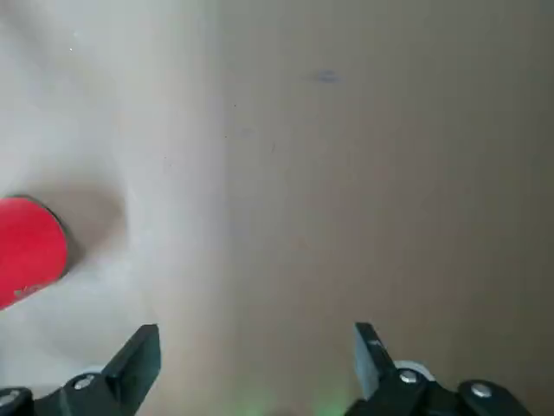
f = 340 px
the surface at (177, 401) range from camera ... 69.9 centimeters
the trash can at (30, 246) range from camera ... 55.4 centimeters
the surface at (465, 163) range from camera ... 58.2 centimeters
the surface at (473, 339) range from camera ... 63.8 centimeters
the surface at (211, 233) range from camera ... 62.9 centimeters
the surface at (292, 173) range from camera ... 60.1 centimeters
